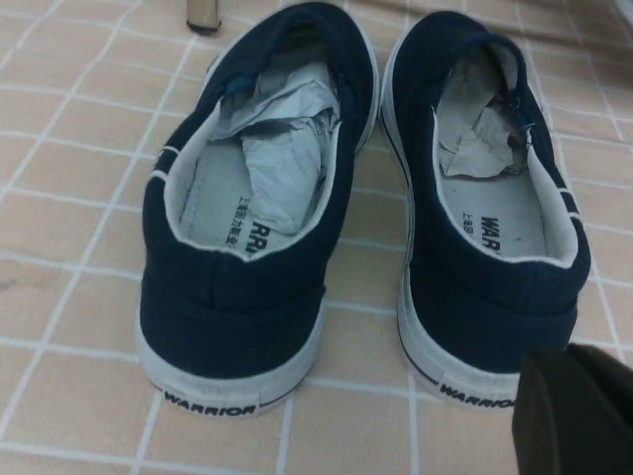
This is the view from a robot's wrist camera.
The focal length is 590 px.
camera-to-point (193, 69) distance = 14.7 inches.
range to point (482, 267) = 7.5 inches.
blue shoes position in the image = (336, 207)
